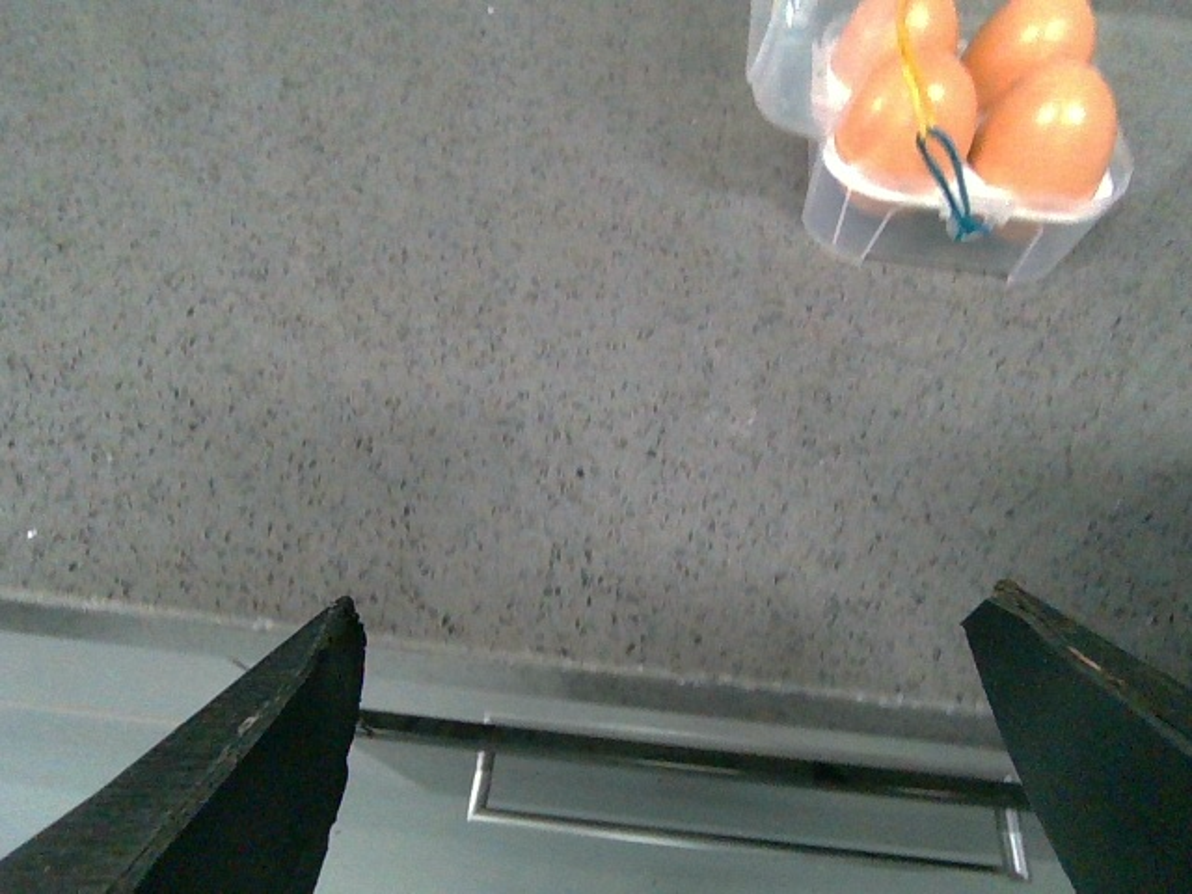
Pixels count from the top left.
the egg at pixel (1045, 140) grip opening: 3.9 centimetres.
the egg at pixel (1045, 140) depth value: 22.8 centimetres.
